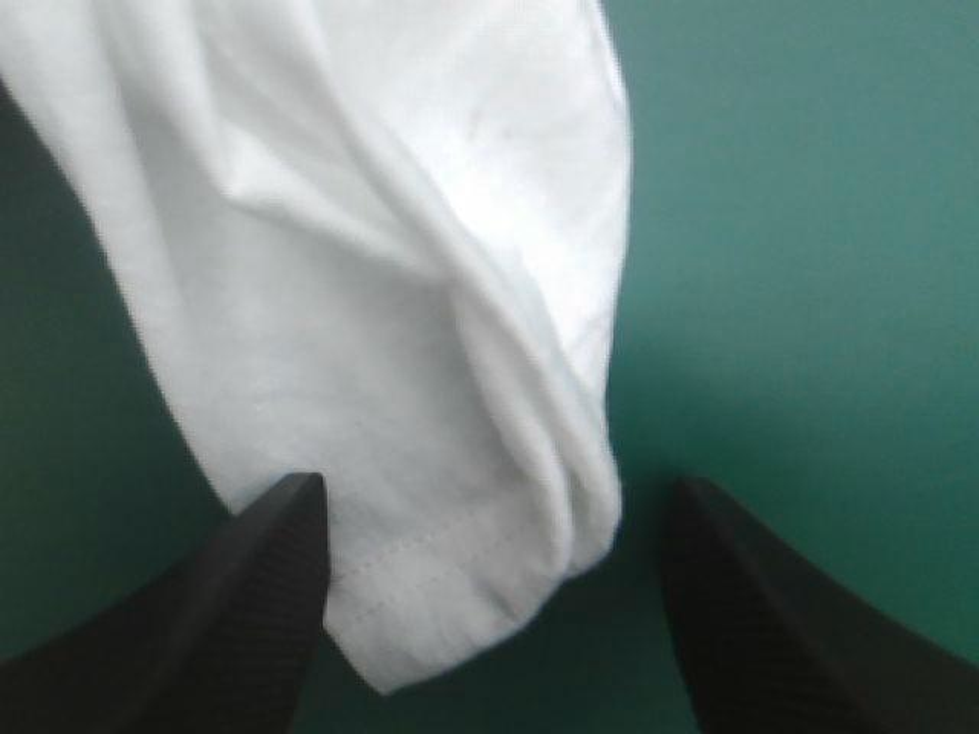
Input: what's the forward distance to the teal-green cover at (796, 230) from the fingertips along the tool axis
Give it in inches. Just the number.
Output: 0.4
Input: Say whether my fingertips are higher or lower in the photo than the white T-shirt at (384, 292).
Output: lower
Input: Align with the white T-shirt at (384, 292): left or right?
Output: left
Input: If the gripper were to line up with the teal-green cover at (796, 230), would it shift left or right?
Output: right
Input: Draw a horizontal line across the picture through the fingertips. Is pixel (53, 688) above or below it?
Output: below
